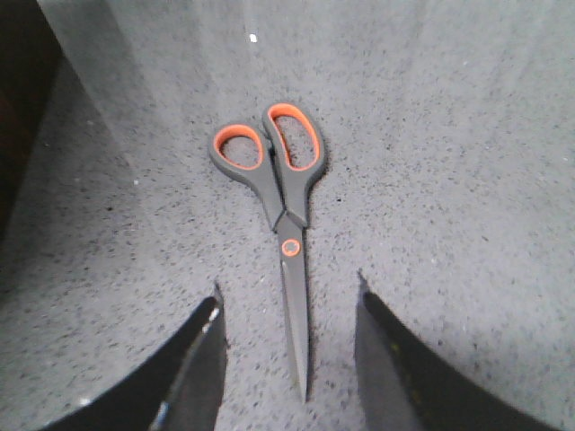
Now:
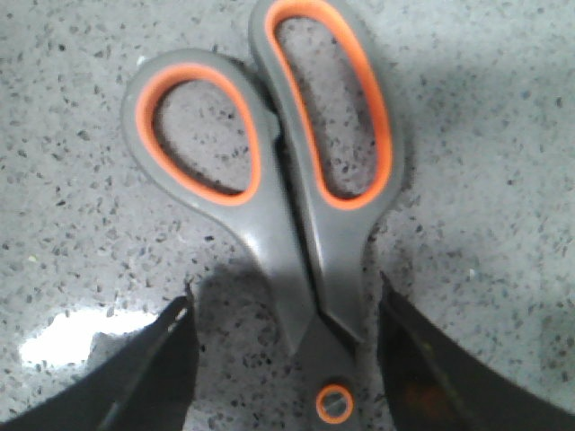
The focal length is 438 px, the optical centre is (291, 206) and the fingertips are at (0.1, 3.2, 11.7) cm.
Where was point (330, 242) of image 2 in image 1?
[291, 183]
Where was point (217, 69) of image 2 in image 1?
[247, 126]
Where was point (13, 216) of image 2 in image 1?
[169, 177]
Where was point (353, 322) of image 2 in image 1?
[301, 216]
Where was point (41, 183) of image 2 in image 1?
[181, 165]
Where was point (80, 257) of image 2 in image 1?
[196, 189]
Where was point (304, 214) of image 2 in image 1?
[280, 175]
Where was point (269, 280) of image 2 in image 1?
[262, 198]
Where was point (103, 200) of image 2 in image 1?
[207, 169]
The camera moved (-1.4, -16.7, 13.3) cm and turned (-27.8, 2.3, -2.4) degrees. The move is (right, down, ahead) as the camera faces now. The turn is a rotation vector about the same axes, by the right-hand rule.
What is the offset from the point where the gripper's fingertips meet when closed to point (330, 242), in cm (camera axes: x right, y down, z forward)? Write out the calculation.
Match in image 1: (291, 183)
Lens distortion: small
With the camera's turn undone = (291, 183) rotated by (27.8, -2.3, 2.4) degrees = (278, -56)
Disparity in y = -56 - 242 = -298 px
Pixels from centre = -56 - 206 = -262 px
Depth = (focal length · move down - pixels from centre · move ahead) / disparity = (438 · (-16.7) - (-262) · 13.3) / (-298) = (-7314.6 - (-3484.6)) / (-298) = -3830 / (-298) = 12.9 cm
Right of the camera = (x - centre x) · depth / focal length = (330 - 291) · 12.9 / 438 = 1.1 cm
Down from the camera = (y - centre y) · depth / focal length = (242 - 206) · 12.9 / 438 = 1.1 cm
From the fingertips = (right, down, depth) - fingertips = (1.1, 1.1, 12.9) - (0.1, 3.2, 11.7) = (1.0, -2.1, 1.2) cm
Between the fingers? no
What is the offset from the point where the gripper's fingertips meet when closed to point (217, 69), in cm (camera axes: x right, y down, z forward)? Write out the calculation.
Match in image 1: (247, 126)
Lens distortion: small
With the camera's turn undone = (247, 126) rotated by (27.8, -2.3, 2.4) degrees = (225, -142)
Disparity in y = -142 - 69 = -211 px
Pixels from centre = -142 - 206 = -348 px
Depth = (focal length · move down - pixels from centre · move ahead) / disparity = (438 · (-16.7) - (-348) · 13.3) / (-211) = (-7314.6 - (-4628.4)) / (-211) = -2686.2 / (-211) = 12.7 cm
Right of the camera = (x - centre x) · depth / focal length = (217 - 291) · 12.7 / 438 = -2.1 cm
Down from the camera = (y - centre y) · depth / focal length = (69 - 206) · 12.7 / 438 = -4.0 cm
From the fingertips = (right, down, depth) - fingertips = (-2.1, -4.0, 12.7) - (0.1, 3.2, 11.7) = (-2.2, -7.2, 1.0) cm
Between the fingers? no
